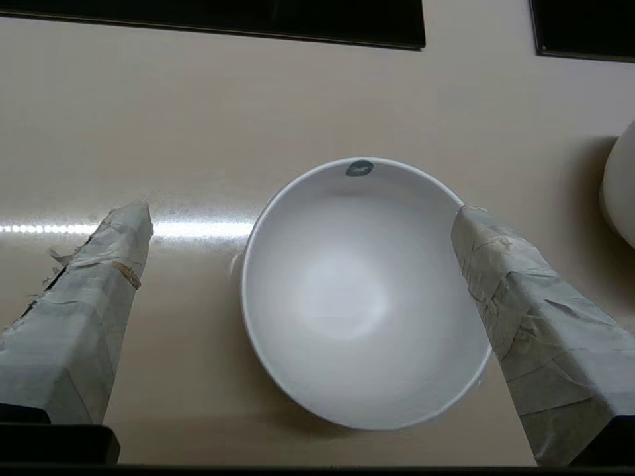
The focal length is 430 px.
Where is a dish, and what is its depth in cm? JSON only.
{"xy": [359, 297], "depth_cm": 23.1}
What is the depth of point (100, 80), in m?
0.243
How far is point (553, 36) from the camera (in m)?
0.302
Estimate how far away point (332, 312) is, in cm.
22.8
